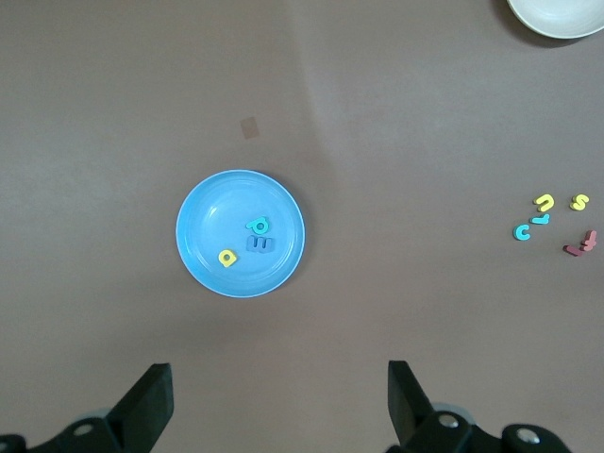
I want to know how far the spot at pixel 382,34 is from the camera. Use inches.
~21.3 inches.
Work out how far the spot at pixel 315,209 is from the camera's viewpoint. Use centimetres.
~57.7 centimetres.
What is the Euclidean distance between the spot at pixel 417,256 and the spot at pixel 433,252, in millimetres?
~26 millimetres.
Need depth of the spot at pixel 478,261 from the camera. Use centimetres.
~58.3 centimetres.
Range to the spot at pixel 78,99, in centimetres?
~55.9 centimetres.
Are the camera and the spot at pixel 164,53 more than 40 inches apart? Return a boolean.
False
